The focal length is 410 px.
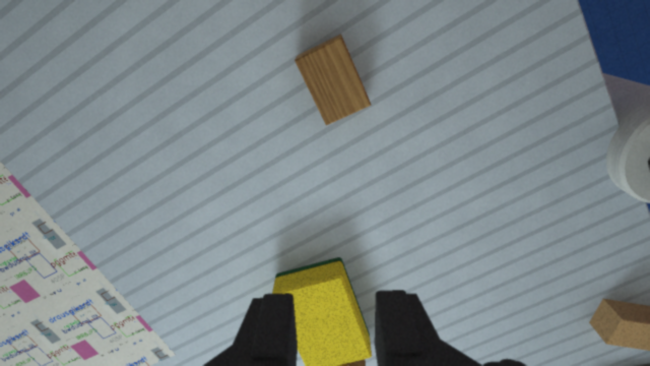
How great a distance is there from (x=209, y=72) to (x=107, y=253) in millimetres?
212

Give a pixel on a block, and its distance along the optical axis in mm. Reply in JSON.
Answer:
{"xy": [332, 79], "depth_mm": 303}

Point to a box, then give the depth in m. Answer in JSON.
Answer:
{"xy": [623, 323], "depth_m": 0.391}

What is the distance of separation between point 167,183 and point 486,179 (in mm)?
288

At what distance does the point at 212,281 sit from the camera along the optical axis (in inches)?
16.32

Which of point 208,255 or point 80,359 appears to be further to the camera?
point 80,359

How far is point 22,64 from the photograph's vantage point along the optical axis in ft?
1.078

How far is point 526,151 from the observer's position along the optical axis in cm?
35.4

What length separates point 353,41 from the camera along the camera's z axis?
31.8 cm

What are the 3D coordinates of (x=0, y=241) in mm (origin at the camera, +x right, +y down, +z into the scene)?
(-315, 57, 397)

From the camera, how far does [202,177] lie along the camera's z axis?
1.205 feet

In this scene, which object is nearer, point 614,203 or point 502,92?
point 502,92

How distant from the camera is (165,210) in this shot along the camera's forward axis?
382 millimetres

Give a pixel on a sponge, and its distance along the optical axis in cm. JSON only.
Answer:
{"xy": [326, 313], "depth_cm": 38.9}

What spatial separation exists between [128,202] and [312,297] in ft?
0.629

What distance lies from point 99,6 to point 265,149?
0.166m

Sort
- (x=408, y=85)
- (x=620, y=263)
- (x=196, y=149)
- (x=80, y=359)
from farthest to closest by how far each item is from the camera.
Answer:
(x=80, y=359) > (x=620, y=263) > (x=196, y=149) > (x=408, y=85)

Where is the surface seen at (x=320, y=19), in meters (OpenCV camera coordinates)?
(-0.003, -0.124, 0.312)

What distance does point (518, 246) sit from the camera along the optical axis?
394mm

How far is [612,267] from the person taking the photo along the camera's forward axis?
402 millimetres
